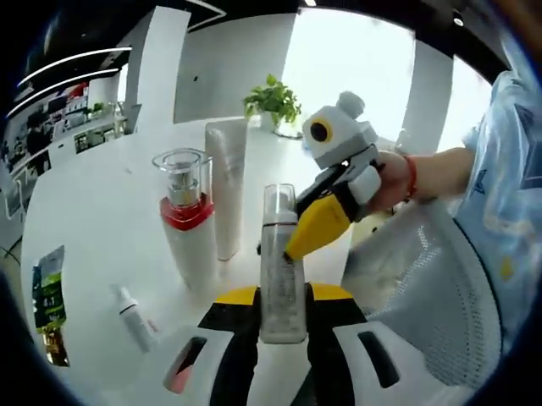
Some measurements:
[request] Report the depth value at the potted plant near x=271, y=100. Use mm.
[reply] 999 mm.
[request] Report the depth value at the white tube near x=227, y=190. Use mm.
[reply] 155 mm.
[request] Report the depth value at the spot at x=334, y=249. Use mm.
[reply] 294 mm.
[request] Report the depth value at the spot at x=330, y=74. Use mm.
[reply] 1860 mm.
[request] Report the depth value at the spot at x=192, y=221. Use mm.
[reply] 121 mm.
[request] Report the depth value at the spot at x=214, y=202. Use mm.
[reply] 151 mm.
